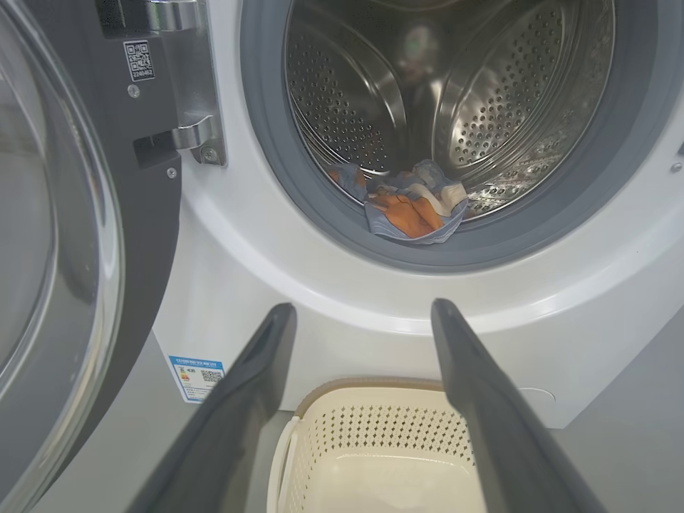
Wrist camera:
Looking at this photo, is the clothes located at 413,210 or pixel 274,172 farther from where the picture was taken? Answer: The clothes located at 413,210
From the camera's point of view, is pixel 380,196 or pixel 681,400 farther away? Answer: Pixel 681,400
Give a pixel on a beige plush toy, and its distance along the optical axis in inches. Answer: I'd need a view that shows the beige plush toy, and this one doesn't.
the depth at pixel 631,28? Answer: Approximately 9.0 inches
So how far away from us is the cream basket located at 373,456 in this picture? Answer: Approximately 18.3 inches
